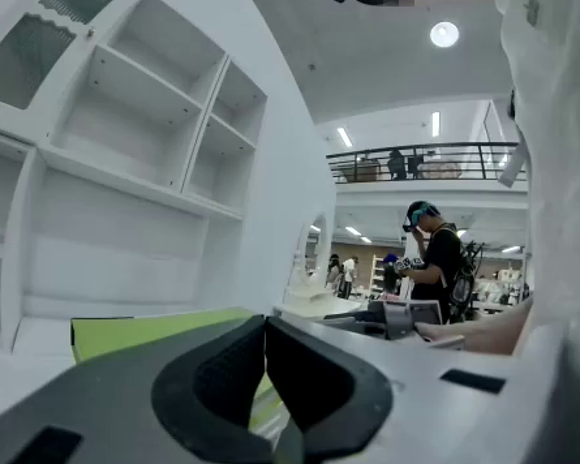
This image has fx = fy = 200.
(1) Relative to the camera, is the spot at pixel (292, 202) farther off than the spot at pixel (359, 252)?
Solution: no
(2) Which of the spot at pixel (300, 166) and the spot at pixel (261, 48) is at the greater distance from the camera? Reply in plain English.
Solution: The spot at pixel (300, 166), by depth.
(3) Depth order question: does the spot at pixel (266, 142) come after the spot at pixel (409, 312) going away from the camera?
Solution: yes
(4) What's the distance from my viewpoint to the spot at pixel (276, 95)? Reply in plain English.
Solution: It's roughly 1.29 meters from the lens.
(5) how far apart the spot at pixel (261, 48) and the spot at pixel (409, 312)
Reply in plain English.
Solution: About 1.70 meters apart.
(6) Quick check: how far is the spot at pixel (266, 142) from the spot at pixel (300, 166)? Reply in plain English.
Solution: About 0.50 meters apart.
